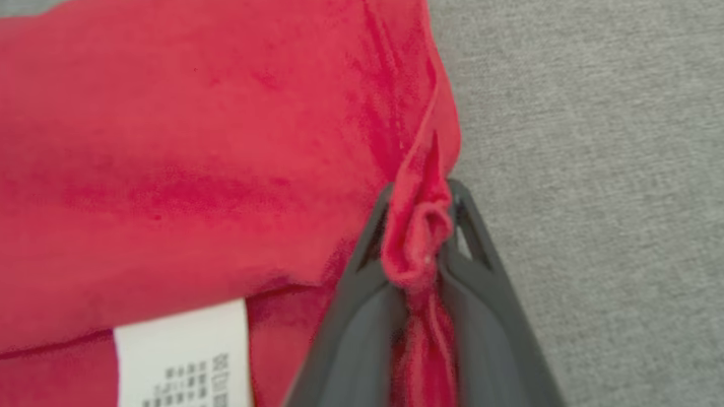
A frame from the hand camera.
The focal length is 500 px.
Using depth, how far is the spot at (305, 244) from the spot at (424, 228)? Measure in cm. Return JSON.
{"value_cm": 3.1}
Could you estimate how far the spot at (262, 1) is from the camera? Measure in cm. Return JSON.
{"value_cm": 13.3}
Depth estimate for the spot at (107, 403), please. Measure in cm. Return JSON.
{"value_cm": 10.2}
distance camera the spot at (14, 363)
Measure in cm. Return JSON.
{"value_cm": 10.7}
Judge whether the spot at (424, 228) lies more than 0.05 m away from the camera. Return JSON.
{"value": true}
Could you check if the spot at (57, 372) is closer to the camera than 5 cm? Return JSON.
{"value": false}
